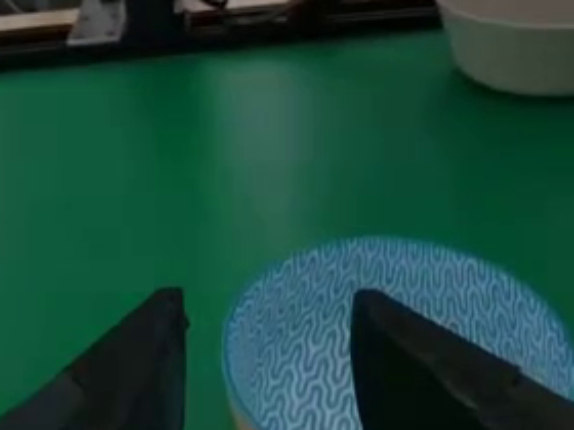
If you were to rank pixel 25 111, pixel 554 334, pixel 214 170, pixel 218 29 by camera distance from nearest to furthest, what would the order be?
pixel 554 334, pixel 214 170, pixel 25 111, pixel 218 29

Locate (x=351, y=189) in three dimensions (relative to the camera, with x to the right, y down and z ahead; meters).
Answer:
(0.039, -0.016, 0.421)

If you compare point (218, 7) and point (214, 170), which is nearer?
point (214, 170)

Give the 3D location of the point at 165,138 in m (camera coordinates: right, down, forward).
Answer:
(-0.091, -0.057, 0.483)

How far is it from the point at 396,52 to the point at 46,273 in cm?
37.9

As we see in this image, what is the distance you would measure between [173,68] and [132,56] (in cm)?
4.9

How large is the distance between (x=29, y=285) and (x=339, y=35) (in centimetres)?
39.9

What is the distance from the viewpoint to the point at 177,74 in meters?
0.579

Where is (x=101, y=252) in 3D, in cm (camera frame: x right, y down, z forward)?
(-10.7, 2.2, 37.3)

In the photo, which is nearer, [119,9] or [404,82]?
[404,82]

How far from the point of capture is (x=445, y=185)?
0.422 metres

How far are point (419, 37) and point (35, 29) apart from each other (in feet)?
1.246

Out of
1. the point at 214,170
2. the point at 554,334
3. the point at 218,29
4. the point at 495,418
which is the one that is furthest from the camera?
the point at 218,29

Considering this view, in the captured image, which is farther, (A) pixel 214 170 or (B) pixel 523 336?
(A) pixel 214 170

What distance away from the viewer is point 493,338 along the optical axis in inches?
9.61

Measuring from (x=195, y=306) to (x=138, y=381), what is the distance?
268 mm

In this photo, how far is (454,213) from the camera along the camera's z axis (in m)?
0.397

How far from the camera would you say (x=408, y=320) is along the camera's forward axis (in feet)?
0.308

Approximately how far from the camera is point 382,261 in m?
0.275

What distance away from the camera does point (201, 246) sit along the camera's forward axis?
14.83 inches

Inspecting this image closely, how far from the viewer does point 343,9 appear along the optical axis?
0.652 meters

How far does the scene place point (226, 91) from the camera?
54.7cm

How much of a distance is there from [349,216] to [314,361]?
169 millimetres
